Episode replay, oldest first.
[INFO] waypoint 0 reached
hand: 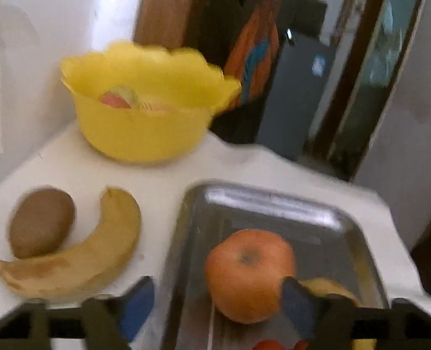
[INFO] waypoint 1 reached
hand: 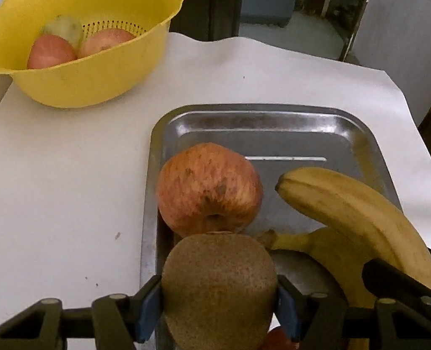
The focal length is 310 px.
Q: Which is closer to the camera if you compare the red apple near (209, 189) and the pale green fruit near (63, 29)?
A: Going with the red apple.
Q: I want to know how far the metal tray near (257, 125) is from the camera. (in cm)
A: It's roughly 28.2 centimetres from the lens.
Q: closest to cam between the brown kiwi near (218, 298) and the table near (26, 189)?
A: The brown kiwi, by the look of it.
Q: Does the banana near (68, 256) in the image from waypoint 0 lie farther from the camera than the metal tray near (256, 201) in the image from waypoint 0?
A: no
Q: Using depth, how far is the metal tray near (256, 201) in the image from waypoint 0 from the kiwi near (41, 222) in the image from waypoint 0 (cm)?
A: ~22.5 centimetres
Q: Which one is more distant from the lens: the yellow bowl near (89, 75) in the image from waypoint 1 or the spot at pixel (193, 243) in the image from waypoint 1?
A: That's the yellow bowl near (89, 75) in the image from waypoint 1.
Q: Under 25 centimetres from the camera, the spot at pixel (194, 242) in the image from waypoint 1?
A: yes
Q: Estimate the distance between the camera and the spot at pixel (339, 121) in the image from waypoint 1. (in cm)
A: Maybe 28.3 centimetres.
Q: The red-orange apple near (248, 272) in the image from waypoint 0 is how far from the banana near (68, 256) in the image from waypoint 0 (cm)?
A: My estimate is 12.2 centimetres.
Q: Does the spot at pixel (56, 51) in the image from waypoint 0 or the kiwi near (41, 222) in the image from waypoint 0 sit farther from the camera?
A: The spot at pixel (56, 51) in the image from waypoint 0 is the farther one.
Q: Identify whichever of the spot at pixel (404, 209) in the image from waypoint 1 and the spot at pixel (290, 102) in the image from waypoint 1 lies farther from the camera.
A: Farther: the spot at pixel (290, 102) in the image from waypoint 1
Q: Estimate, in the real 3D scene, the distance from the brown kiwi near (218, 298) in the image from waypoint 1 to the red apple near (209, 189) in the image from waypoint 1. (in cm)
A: Straight line: 7.0 centimetres.
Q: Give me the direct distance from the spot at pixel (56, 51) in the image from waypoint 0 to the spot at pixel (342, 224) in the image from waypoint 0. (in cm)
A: Close to 41.5 centimetres.
